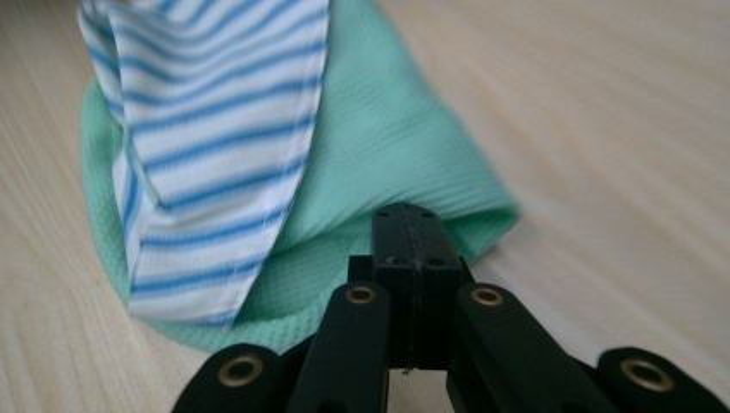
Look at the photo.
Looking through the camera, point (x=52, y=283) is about 13.1 cm away.
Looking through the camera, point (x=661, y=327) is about 10.6 cm away.
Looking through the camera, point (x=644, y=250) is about 11.6 cm away.
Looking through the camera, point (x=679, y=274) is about 11.2 cm away.
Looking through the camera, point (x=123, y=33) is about 16.5 cm away.
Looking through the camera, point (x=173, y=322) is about 9.7 cm away.
